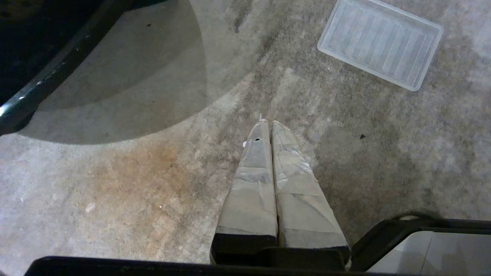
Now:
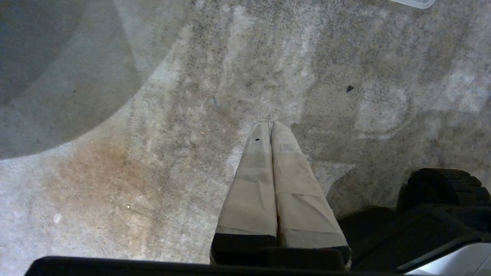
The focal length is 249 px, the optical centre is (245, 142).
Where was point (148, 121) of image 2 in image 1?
[202, 134]
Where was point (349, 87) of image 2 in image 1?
[362, 135]
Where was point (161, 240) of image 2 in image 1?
[179, 247]
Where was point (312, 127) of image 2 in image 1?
[331, 161]
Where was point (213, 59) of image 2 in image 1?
[264, 98]
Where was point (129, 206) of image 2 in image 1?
[161, 206]
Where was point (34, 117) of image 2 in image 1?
[112, 115]
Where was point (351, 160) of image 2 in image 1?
[362, 195]
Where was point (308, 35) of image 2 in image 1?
[334, 94]
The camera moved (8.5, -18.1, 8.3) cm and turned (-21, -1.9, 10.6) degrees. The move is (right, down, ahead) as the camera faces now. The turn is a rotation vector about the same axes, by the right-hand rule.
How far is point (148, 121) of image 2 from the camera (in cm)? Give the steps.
Same point in image 1: (202, 134)
Lens distortion: small
Corrected for the turn = (202, 134) rotated by (21, 1.9, -10.6) degrees = (198, 46)
Parallax in y = 46 - 121 = -75 px
Pixels from centre = 46 - 142 = -96 px
Depth = (focal length * move down - pixels from centre * move ahead) / parallax = (249 * (-18.1) - (-96) * 8.3) / (-75) = (-4506.9 - (-796.8)) / (-75) = -3710.1 / (-75) = 49.5 cm
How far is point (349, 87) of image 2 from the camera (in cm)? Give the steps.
Same point in image 1: (362, 135)
Lens distortion: small
Corrected for the turn = (362, 135) rotated by (21, 1.9, -10.6) degrees = (372, 12)
Parallax in y = 12 - 87 = -75 px
Pixels from centre = 12 - 142 = -130 px
Depth = (focal length * move down - pixels from centre * move ahead) / parallax = (249 * (-18.1) - (-130) * 8.3) / (-75) = (-4506.9 - (-1079)) / (-75) = -3427.9 / (-75) = 45.7 cm
